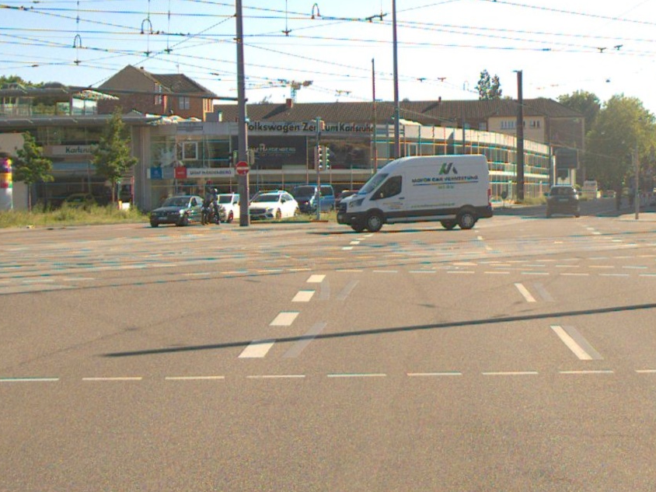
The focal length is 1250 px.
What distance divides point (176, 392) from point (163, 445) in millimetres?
2222

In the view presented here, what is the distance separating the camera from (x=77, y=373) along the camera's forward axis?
11.5 meters

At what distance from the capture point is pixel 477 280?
836 inches

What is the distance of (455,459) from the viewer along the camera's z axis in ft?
24.4

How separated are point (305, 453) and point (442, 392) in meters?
2.49

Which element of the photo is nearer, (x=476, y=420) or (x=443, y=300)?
(x=476, y=420)

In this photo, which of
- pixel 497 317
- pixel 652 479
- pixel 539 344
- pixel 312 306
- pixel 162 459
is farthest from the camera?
pixel 312 306

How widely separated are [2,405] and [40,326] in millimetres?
5497

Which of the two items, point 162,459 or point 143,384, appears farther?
point 143,384

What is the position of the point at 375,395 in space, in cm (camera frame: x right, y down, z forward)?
(37, 111, 985)

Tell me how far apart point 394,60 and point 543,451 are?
69627mm

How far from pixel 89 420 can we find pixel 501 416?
114 inches

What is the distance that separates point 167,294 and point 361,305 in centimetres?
324

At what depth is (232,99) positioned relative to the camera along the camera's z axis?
181 ft

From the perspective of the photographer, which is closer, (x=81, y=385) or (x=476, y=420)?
(x=476, y=420)

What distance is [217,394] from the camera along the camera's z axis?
1007cm

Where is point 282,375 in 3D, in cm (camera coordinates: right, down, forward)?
(-39, 107, 1104)

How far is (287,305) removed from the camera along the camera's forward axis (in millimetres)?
17412

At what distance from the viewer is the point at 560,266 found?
24.0 m

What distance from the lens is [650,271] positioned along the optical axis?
23.1 metres

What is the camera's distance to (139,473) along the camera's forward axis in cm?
715

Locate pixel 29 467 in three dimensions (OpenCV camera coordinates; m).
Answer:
(-1.71, 1.21, 7.46)

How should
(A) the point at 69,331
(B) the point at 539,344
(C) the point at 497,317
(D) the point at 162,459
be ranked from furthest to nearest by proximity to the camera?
(C) the point at 497,317
(A) the point at 69,331
(B) the point at 539,344
(D) the point at 162,459
